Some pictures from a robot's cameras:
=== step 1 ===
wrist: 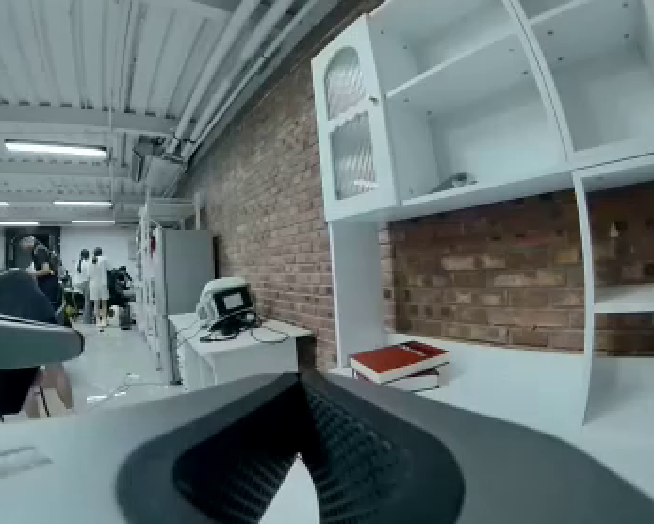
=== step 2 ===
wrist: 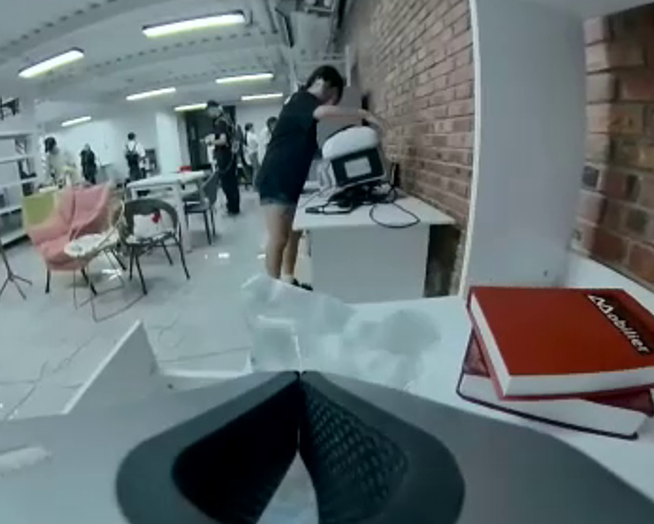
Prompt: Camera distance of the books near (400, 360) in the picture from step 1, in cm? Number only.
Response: 77

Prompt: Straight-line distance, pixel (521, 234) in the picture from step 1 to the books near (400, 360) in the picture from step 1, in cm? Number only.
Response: 50

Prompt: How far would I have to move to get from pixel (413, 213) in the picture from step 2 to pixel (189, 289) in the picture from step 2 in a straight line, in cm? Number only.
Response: 175

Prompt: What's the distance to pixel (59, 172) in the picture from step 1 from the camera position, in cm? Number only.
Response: 314

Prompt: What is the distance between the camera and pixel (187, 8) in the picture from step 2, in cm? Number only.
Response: 234

